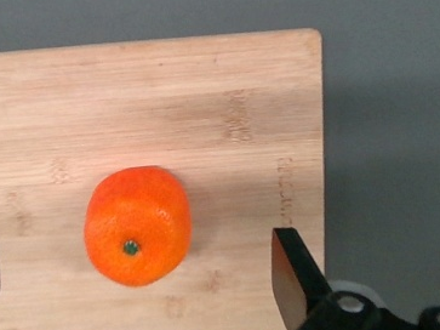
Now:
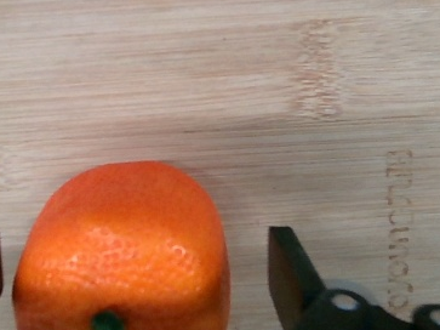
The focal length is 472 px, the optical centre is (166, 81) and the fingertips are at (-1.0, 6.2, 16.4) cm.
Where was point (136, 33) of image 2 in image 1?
[139, 98]
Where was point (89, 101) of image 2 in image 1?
[114, 134]
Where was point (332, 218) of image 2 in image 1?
[249, 194]
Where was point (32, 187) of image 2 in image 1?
[84, 181]
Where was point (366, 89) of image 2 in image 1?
[265, 125]
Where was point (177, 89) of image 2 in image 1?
[162, 127]
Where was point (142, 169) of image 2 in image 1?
[144, 172]
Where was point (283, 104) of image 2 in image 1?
[220, 134]
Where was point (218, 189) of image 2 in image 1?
[186, 180]
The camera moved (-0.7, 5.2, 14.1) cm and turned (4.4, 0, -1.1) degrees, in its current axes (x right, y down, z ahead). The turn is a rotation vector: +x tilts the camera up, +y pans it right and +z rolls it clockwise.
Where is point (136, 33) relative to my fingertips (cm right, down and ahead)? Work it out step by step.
Match in image 1: (139, 98)
Lens distortion: small
Corrected for the turn = (139, 98) rotated by (-4.4, 0, 1.1) degrees = (138, 134)
Shift in y = 134 - 33 = 101 px
Pixels from centre = 134 - 81 = 53 px
Depth = (focal length · move down - pixels from centre · move ahead) / shift = (472 · 5.2 - 53 · 14.1) / 101 = (2454.4 - 747.3) / 101 = 1707.1 / 101 = 16.9 cm
Right of the camera = (x - centre x) · depth / focal length = (136 - 166) · 16.9 / 472 = -1.1 cm
Down from the camera = (y - centre y) · depth / focal length = (33 - 81) · 16.9 / 472 = -1.7 cm
Offset = (right, down, depth) - fingertips = (-1.1, -1.7, 16.9) - (-1.0, 6.2, 16.4) = (-0.1, -7.9, 0.5) cm
Between the fingers? no
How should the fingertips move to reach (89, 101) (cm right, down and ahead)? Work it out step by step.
Match in image 1: (114, 134)
Lens distortion: small
Corrected for the turn = (114, 134) rotated by (-4.4, 0, 1.1) degrees = (112, 170)
Shift in y = 170 - 101 = 69 px
Pixels from centre = 170 - 81 = 89 px
Depth = (focal length · move down - pixels from centre · move ahead) / shift = (472 · 5.2 - 89 · 14.1) / 69 = (2454.4 - 1254.9) / 69 = 1199.5 / 69 = 17.4 cm
Right of the camera = (x - centre x) · depth / focal length = (89 - 166) · 17.4 / 472 = -2.8 cm
Down from the camera = (y - centre y) · depth / focal length = (101 - 81) · 17.4 / 472 = 0.7 cm
Offset = (right, down, depth) - fingertips = (-2.8, 0.7, 17.4) - (-1.0, 6.2, 16.4) = (-1.8, -5.5, 1.0) cm
Between the fingers? no
